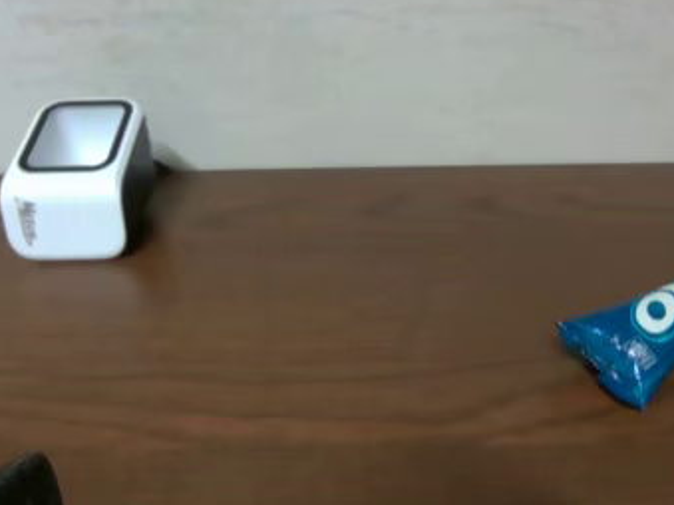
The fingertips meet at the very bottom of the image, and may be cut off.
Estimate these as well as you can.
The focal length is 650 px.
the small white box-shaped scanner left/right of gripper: left
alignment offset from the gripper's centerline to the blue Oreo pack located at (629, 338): right: 5.3 in / down: 4.2 in
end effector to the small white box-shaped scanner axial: 14.2 in
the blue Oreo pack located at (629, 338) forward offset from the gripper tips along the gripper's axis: 8.8 in
